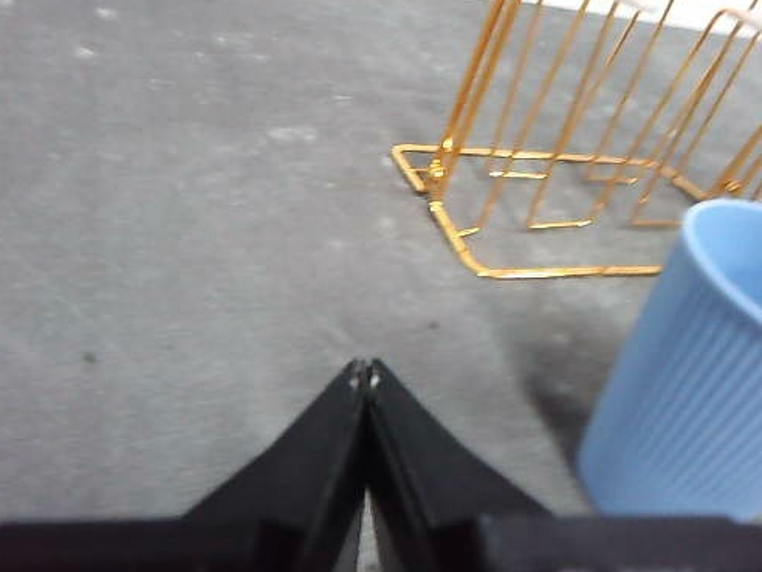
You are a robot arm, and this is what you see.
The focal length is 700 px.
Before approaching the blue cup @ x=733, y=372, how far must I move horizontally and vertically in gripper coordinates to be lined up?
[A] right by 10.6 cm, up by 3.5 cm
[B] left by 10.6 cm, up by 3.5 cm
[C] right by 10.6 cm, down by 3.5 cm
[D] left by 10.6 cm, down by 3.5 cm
C
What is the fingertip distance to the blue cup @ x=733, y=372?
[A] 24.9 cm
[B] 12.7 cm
B
